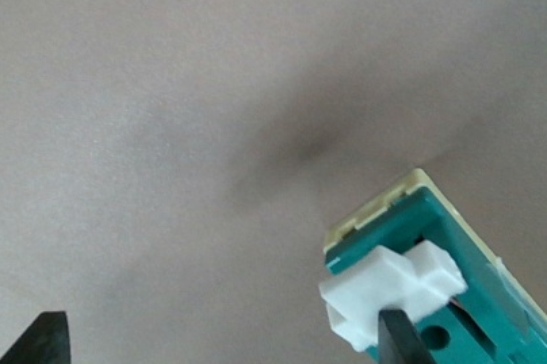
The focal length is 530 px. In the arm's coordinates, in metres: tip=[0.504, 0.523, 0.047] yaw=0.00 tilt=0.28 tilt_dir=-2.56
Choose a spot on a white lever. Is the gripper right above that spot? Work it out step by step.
White lever: at (383, 295)
Spot straight below the gripper: (257, 245)
Offset right in the picture ~ 0.048 m
Offset up in the picture ~ 0.014 m (as if seen from straight overhead; perspective puts the point's pixel below the landing spot)
Picture right, in the arm's axes = (cos(yaw), sin(yaw)) = (cos(0.00), sin(0.00)) = (1.000, 0.000)
Picture up, in the arm's axes = (-sin(yaw), cos(yaw)) = (0.000, 1.000)
Move = offset right * picture right + offset up * picture up = 0.048 * (1.000, 0.000) + 0.014 * (0.000, 1.000) = (0.048, 0.014) m
Goal = tip + move = (0.504, 0.523) + (0.048, 0.014) = (0.552, 0.537) m
Length of the move = sqrt(0.048**2 + 0.014**2) = 0.050 m
Lined up (within 0.02 m)? 0.050 >= 0.02, so no
